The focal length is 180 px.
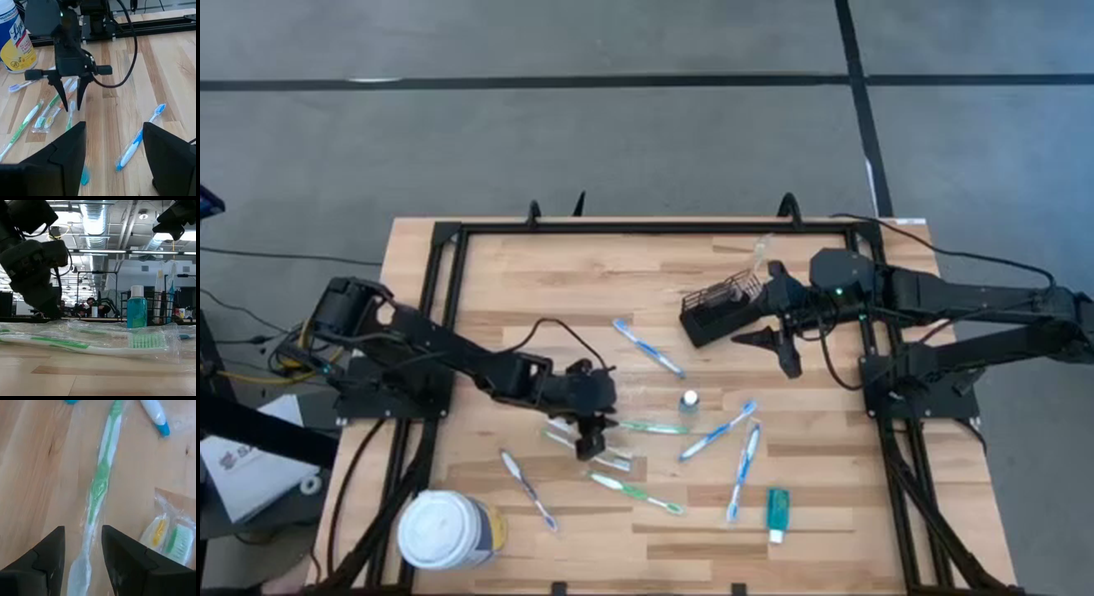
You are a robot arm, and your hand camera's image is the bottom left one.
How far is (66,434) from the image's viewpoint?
6.20 inches

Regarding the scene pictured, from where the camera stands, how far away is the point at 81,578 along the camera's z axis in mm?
125

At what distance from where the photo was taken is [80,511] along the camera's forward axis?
140 millimetres

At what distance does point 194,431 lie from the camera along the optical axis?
0.698ft

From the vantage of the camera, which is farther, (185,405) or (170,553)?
(185,405)

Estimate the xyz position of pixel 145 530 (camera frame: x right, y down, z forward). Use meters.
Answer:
(0.037, 0.026, 0.152)

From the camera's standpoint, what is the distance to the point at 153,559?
69 millimetres

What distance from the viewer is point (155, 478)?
6.90 inches

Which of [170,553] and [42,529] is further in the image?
[170,553]

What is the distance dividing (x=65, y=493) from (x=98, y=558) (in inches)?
2.14

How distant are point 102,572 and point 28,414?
14.2 centimetres

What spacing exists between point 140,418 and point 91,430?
0.187 feet

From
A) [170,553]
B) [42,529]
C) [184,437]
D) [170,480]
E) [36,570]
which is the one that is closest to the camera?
[36,570]

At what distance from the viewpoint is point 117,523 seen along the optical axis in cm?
14.8

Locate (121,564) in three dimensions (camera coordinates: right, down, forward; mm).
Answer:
(10, 28, 79)

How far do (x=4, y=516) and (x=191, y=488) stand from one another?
0.546ft

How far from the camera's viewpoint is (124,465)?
0.17m

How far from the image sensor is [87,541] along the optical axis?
0.14 meters

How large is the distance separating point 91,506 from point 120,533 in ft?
0.17

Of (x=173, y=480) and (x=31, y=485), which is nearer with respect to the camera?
(x=31, y=485)

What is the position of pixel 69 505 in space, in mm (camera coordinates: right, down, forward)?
(-22, 6, 139)

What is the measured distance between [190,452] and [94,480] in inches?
4.36

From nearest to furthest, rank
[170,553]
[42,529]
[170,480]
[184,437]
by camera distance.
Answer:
[42,529]
[170,553]
[170,480]
[184,437]
